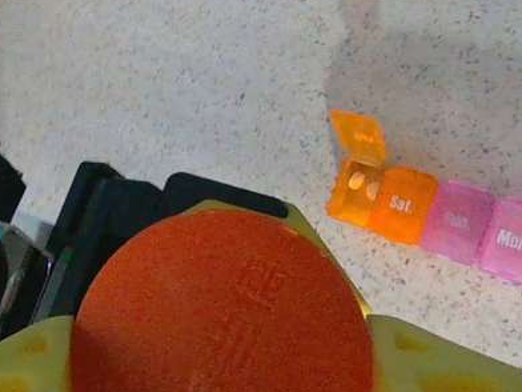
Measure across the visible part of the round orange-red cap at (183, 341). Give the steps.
Actual size ≈ 4.6 cm
Edges: (71, 341), (369, 341)
Apparent size = 369 − 71 = 298 px
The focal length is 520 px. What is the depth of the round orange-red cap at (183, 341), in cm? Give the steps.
Distance = focal length × actual size ÷ apparent size = 520 × 4.6 ÷ 298 = 8.0 cm
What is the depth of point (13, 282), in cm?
11.9
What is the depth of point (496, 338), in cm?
26.8
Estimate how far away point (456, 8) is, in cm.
31.0
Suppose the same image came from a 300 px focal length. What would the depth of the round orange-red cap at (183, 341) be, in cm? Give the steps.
Distance = focal length × actual size ÷ apparent size = 300 × 4.6 ÷ 298 = 4.6 cm
